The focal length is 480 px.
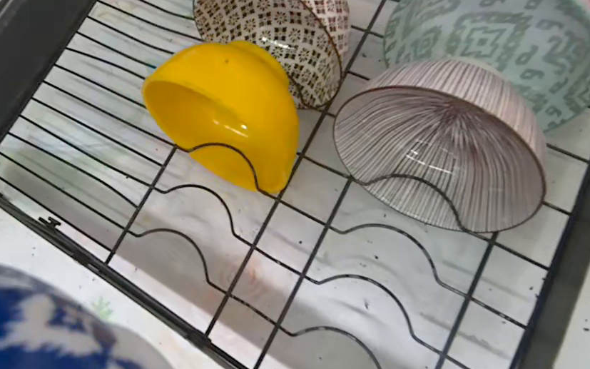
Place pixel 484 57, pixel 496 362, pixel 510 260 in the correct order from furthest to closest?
1. pixel 484 57
2. pixel 510 260
3. pixel 496 362

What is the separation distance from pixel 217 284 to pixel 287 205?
0.073 m

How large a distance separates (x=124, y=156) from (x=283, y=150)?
16.3cm

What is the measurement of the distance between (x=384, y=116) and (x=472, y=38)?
3.39 inches

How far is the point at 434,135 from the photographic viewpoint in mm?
335

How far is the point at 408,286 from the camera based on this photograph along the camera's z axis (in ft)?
1.089

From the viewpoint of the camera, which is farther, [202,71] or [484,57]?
[484,57]

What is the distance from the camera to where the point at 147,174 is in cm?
37.2

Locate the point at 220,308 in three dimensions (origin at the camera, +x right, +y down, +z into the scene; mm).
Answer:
(-54, 81, 327)

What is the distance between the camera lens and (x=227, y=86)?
0.268m

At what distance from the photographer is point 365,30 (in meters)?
0.384

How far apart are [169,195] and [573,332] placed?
0.273m

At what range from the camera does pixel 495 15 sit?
343 millimetres

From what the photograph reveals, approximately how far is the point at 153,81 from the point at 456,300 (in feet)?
0.756

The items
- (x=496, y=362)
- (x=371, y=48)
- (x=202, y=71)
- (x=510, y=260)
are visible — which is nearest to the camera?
(x=202, y=71)

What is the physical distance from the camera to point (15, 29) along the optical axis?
121 mm

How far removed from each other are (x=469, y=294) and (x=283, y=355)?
120mm

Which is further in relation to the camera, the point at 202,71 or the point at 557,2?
the point at 557,2

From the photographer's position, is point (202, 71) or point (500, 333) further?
point (500, 333)

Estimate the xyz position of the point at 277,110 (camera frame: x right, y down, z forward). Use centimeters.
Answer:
(-1.3, -3.9, 28.1)

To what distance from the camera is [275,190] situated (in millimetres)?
323

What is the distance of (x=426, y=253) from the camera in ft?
1.099

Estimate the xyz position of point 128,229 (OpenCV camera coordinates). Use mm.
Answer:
(-130, 33, 352)
